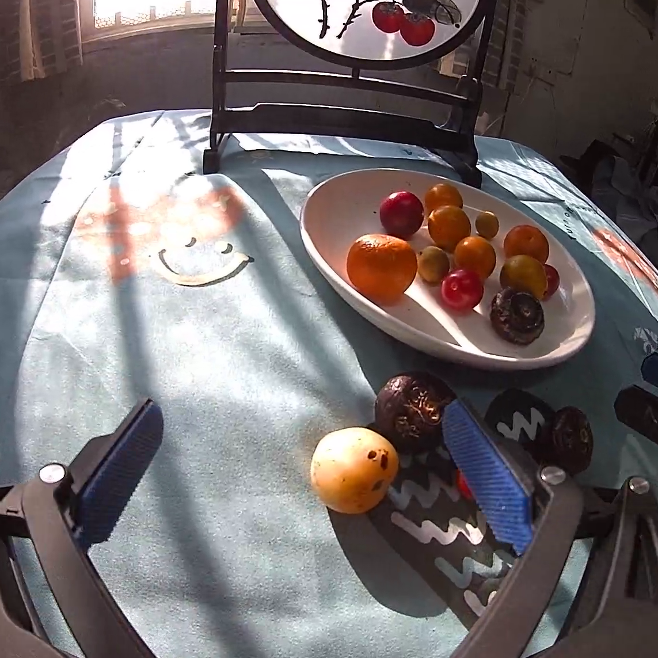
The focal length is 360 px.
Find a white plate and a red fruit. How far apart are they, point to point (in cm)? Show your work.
White plate: pixel (341, 209), depth ≈ 30.5 cm
Red fruit: pixel (402, 209), depth ≈ 28.3 cm
Difference in the image plane ≈ 5.0 cm
Depth difference = 30.5 - 28.3 = 2.2 cm
Distance = sqrt(difference in the image plane^2 + depth difference^2) = sqrt(5.0^2 + 2.2^2) = 5.5 cm
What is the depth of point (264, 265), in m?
0.265
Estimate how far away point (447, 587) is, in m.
0.113
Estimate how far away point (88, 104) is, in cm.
83.8
